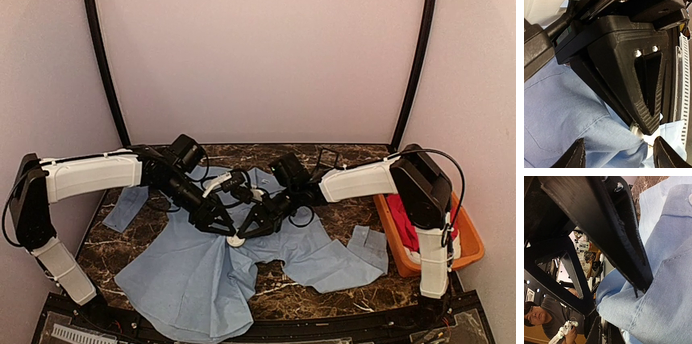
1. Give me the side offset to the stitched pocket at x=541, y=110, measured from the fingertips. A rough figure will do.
Left: 7 cm
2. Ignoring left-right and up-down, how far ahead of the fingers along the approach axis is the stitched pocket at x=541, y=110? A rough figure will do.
2 cm
